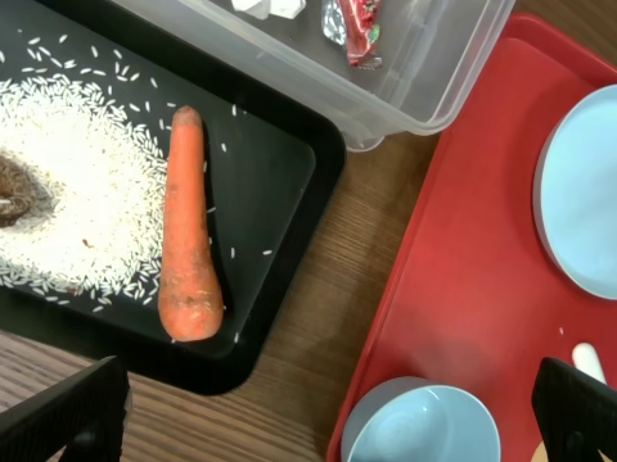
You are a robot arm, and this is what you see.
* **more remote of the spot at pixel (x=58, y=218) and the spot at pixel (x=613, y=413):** spot at pixel (x=58, y=218)
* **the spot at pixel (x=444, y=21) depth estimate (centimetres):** 30.0
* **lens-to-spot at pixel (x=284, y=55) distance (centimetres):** 19.7
